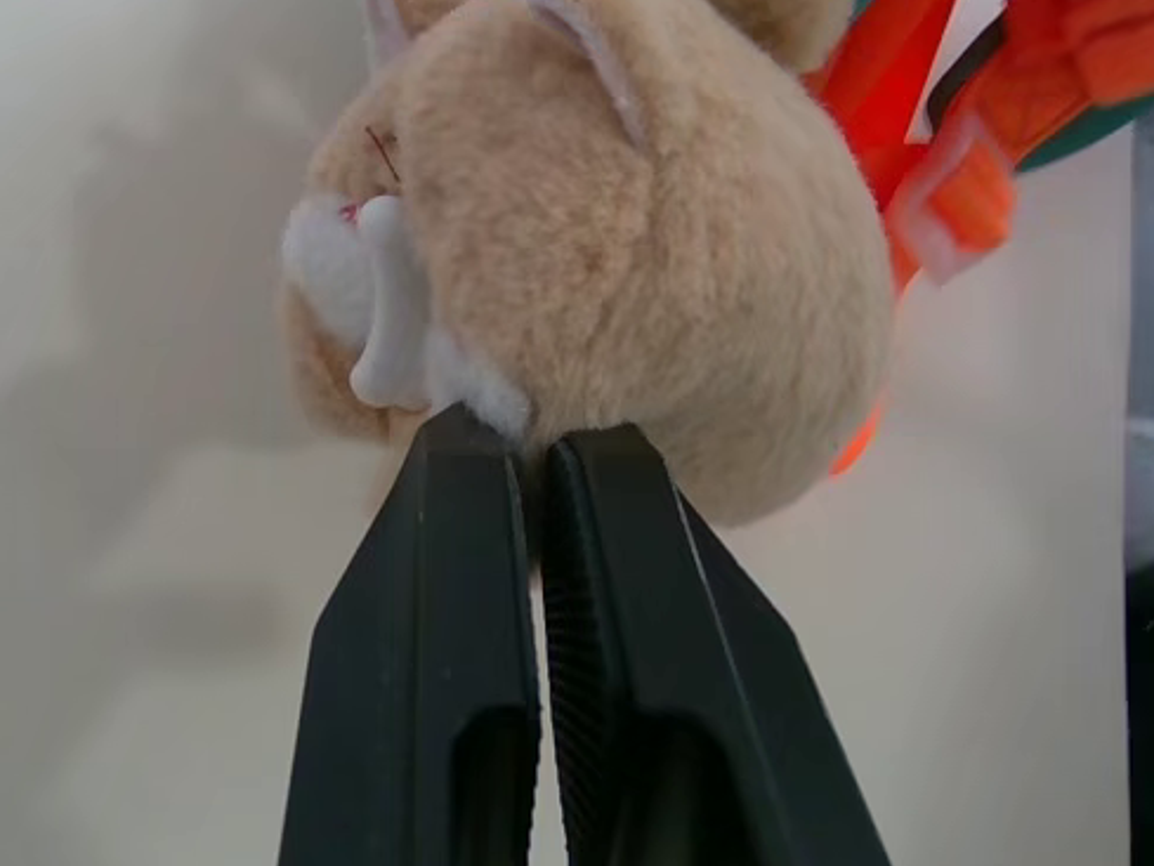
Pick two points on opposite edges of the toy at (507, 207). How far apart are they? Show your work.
Actual size ≈ 6.7 cm
Opposite edges: (287, 231), (857, 169)
Apparent size = √((857 - 287)² + (231 - 169)²) = 573 px
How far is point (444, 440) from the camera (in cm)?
8.2
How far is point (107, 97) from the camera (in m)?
0.248
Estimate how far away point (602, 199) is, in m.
0.086
